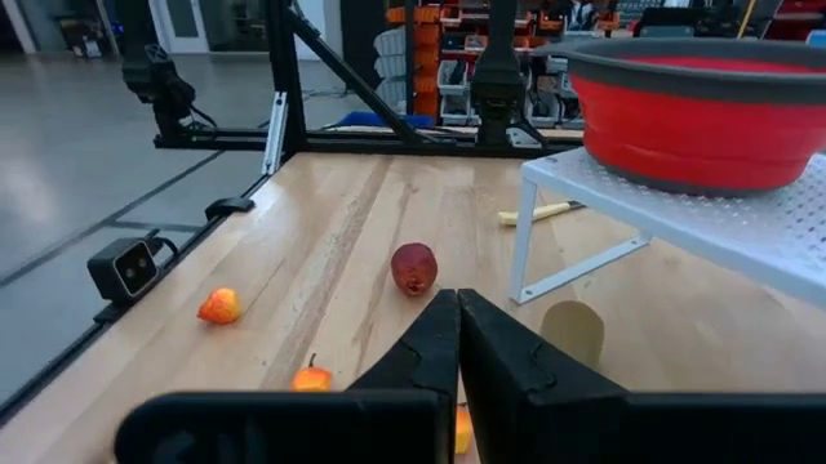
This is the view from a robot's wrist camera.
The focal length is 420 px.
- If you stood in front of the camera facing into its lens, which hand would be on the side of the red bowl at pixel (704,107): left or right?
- Left
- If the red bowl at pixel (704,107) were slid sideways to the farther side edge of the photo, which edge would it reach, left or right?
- Left
